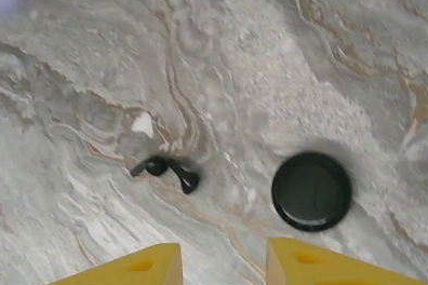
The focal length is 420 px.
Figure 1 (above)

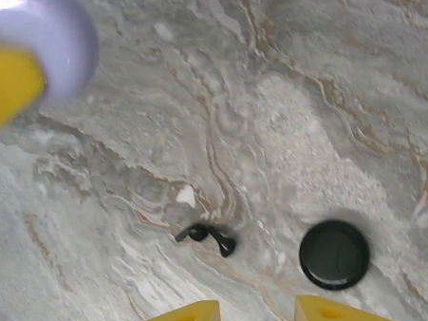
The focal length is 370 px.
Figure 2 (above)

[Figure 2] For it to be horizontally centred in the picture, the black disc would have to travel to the left.
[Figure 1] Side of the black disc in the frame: right.
